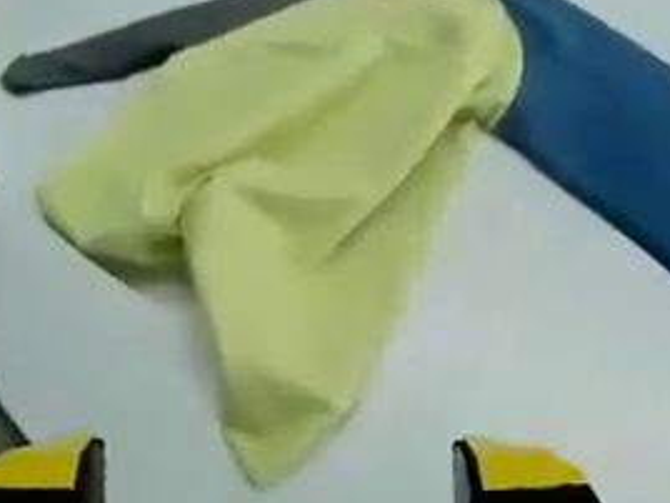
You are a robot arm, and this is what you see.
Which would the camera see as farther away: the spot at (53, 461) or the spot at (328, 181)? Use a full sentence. Of the spot at (53, 461) and the spot at (328, 181), the more distant from the viewpoint is the spot at (328, 181).
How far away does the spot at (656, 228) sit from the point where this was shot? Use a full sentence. The picture puts the spot at (656, 228) at a depth of 21.8 cm.
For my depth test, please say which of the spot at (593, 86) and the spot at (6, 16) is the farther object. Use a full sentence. Of the spot at (593, 86) and the spot at (6, 16), the one farther from the camera is the spot at (6, 16).
